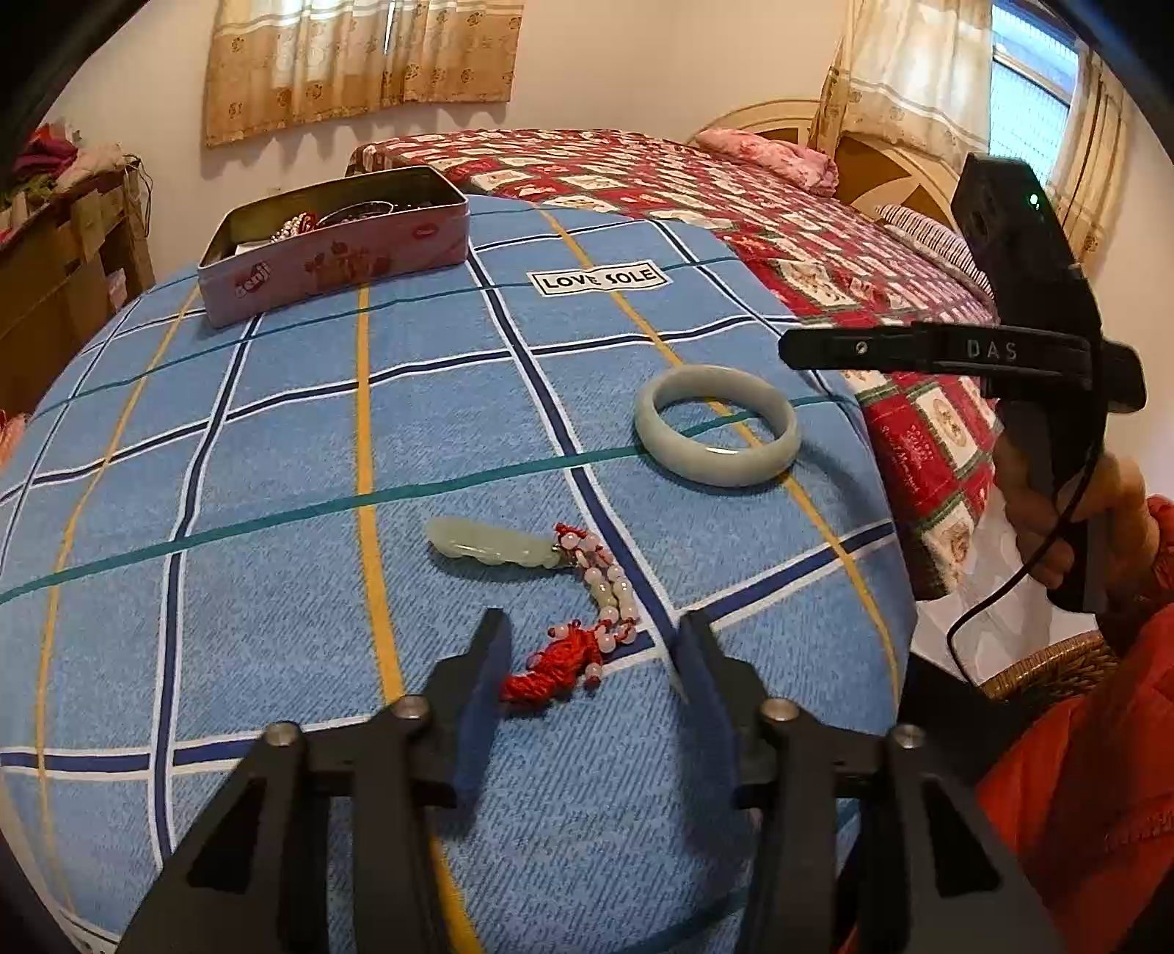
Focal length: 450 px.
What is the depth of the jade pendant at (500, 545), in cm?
14.5
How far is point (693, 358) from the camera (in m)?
0.23
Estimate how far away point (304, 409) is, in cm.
16.9
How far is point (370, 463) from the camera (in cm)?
15.6
